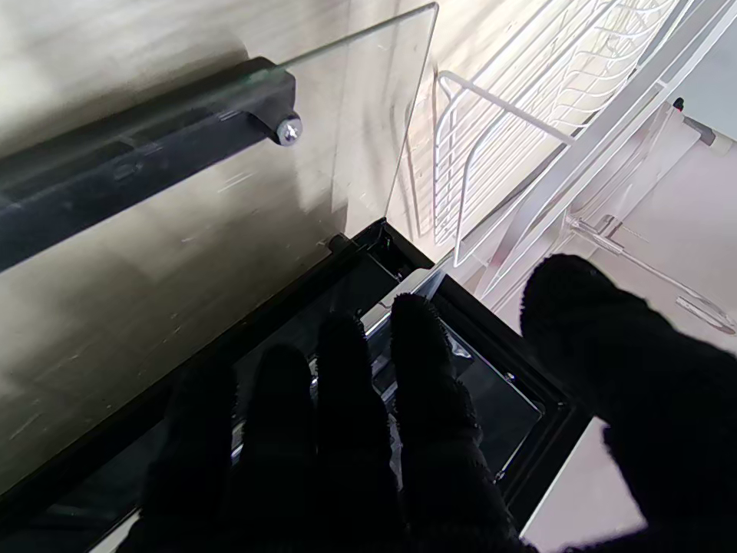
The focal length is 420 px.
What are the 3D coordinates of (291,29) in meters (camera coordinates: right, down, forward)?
(-0.028, -0.090, 0.153)

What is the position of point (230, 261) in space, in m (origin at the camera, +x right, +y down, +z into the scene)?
(-0.073, -0.008, 0.227)

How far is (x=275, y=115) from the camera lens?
0.139 meters

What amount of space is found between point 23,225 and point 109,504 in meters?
0.150

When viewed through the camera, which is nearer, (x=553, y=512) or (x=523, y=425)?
(x=523, y=425)

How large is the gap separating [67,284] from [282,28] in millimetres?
123

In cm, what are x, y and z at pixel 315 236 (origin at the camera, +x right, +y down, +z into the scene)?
(-3.5, -2.7, 28.0)

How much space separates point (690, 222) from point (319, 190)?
0.727m

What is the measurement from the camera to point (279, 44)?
6.02 inches

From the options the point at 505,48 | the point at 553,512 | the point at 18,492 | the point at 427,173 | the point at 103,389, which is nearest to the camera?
the point at 18,492

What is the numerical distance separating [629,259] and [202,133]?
2.359 feet

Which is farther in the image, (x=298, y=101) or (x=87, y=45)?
(x=298, y=101)

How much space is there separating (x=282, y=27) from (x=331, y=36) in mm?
27

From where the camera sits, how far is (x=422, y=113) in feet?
0.893

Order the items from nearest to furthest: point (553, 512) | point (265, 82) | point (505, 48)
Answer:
point (265, 82) < point (505, 48) < point (553, 512)

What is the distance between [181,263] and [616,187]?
0.750 m

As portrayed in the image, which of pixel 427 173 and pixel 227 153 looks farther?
pixel 427 173

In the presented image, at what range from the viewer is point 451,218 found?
17.81 inches

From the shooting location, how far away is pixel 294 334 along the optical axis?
0.786ft

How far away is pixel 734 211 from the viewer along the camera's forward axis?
68.9 centimetres

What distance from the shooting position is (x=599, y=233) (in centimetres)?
68.7

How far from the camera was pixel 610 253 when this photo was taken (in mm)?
673

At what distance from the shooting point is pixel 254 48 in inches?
5.80
